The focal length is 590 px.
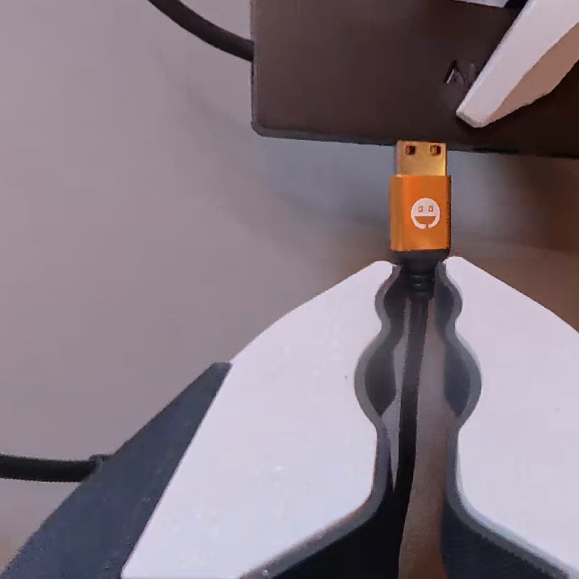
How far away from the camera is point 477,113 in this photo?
0.123 m

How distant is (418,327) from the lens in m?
0.144

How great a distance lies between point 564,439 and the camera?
0.073m

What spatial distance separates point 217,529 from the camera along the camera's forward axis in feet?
0.234

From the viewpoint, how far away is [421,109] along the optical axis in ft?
0.420

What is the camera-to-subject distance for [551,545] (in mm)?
61
